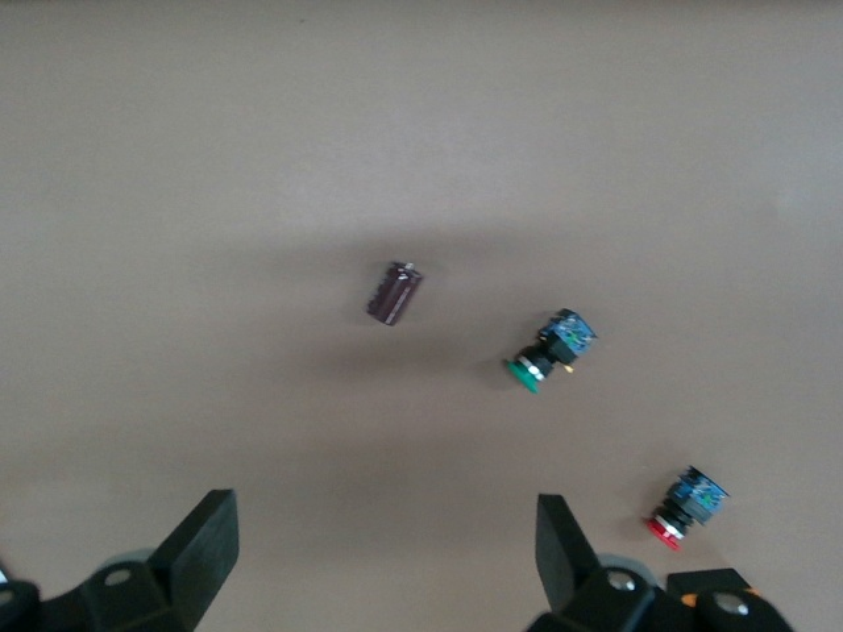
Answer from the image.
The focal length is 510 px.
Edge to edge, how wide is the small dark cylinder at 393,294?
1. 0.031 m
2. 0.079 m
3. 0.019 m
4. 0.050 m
1.
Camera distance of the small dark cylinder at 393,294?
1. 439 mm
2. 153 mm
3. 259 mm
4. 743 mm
1.
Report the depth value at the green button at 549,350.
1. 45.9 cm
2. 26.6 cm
1.
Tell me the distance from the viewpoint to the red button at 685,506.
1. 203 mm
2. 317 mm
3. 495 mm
3.
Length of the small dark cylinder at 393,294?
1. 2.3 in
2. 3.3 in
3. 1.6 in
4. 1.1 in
1.
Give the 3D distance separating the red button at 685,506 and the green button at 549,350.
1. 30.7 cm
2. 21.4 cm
2.
